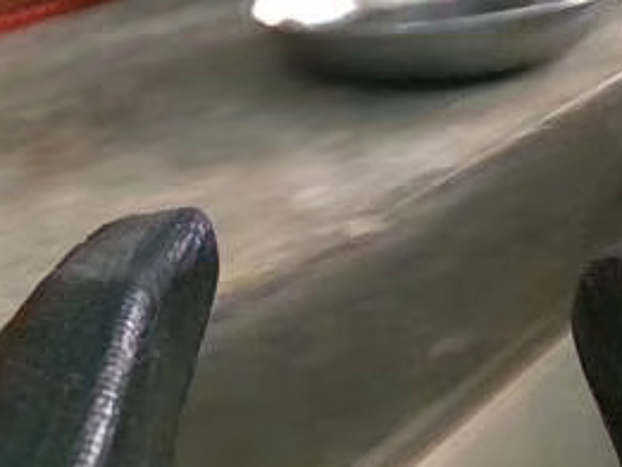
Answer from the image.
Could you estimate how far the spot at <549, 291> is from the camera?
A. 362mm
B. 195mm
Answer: A
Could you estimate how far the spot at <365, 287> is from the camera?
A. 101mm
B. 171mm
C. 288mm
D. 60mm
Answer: C
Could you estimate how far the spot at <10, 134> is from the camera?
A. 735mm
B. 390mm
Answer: B
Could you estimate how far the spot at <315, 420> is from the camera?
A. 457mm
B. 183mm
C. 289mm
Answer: C
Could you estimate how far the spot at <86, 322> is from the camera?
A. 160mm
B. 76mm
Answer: B
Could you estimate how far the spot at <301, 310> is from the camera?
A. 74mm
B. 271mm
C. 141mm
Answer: B
